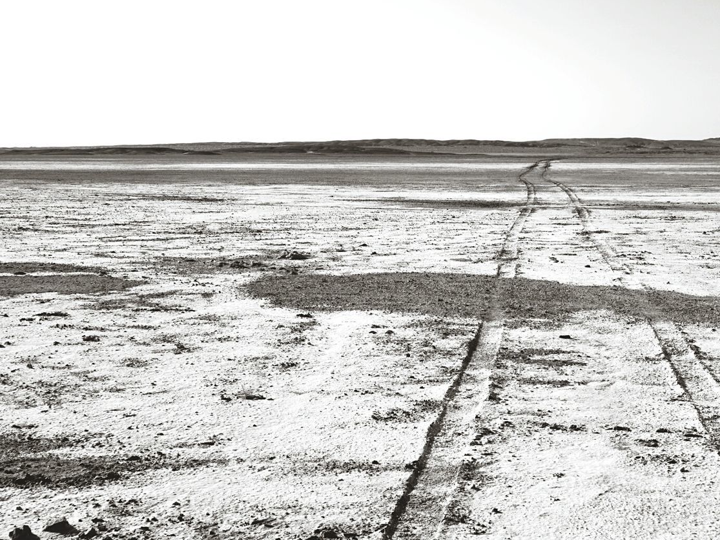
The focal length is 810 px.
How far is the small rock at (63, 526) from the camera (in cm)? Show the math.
Edges: (45, 526), (79, 532)
Real size ≈ 13.8 cm
Apparent size = √((79 - 45)² + (532 - 526)²) = 35 px
Distance = focal length × real size / apparent size = 810 × 13.8 / 35 = 319.4 cm
